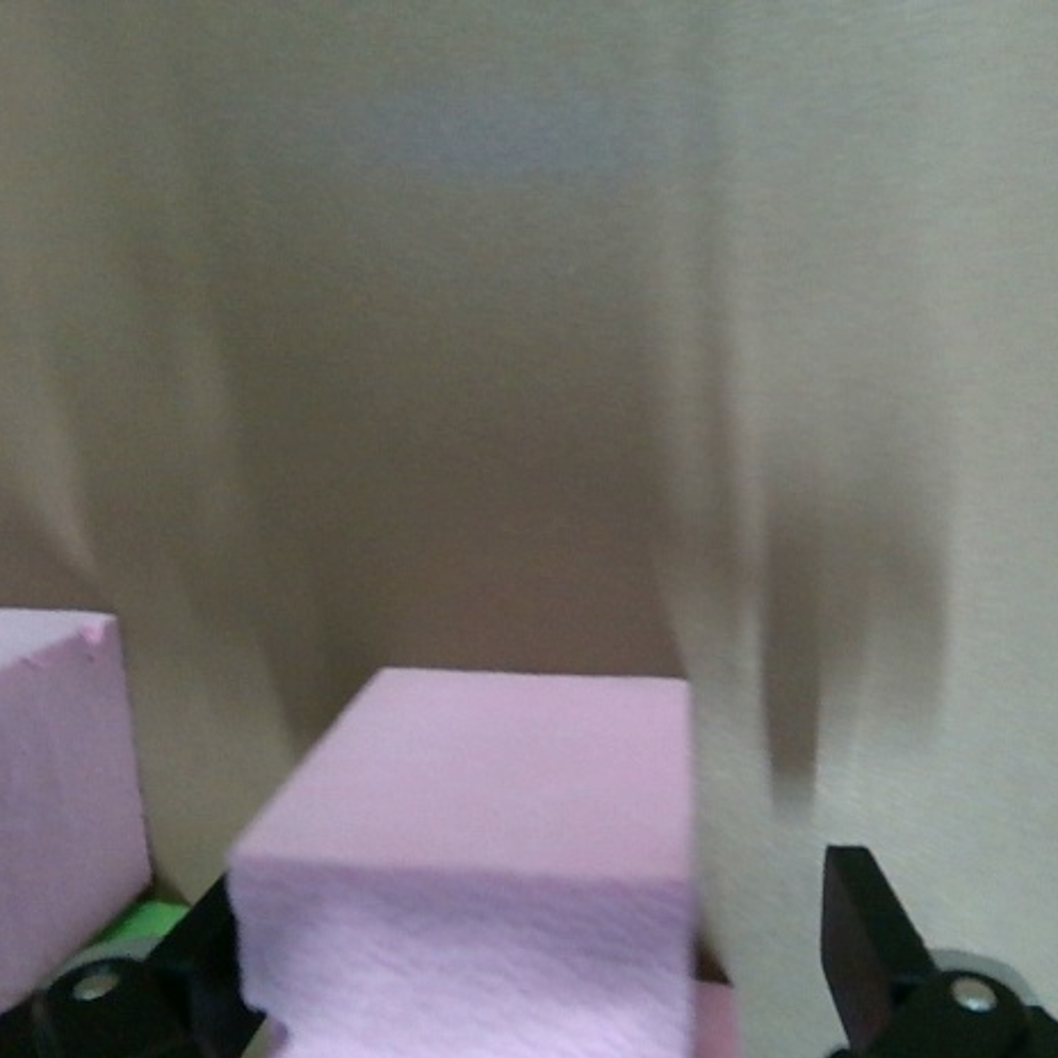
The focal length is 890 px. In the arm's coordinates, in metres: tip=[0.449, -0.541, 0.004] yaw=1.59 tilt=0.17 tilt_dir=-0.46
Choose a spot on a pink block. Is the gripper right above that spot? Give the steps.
Pink block: pixel (12, 803)
Going straight down, the gripper lands at: (573, 854)
Gap right in the image: about -0.093 m
Gap up in the image: about 0.025 m
Image right, in the arm's axes = (cos(yaw), sin(yaw)) = (cos(1.59), sin(1.59)) = (-0.019, 1.000)
Image up, in the arm's axes = (-sin(yaw), cos(yaw)) = (-1.000, -0.019)
Move = gap right * image right + gap up * image up = -0.093 * (-0.019, 1.000) + 0.025 * (-1.000, -0.019) = (-0.023, -0.093) m
Goal = tip + move = (0.449, -0.541) + (-0.023, -0.093) = (0.426, -0.634) m
Length of the move = sqrt((-0.023)^2 + (-0.093)^2) = 0.096 m
Lined up (within 0.02 m)? 0.096 >= 0.02, so no
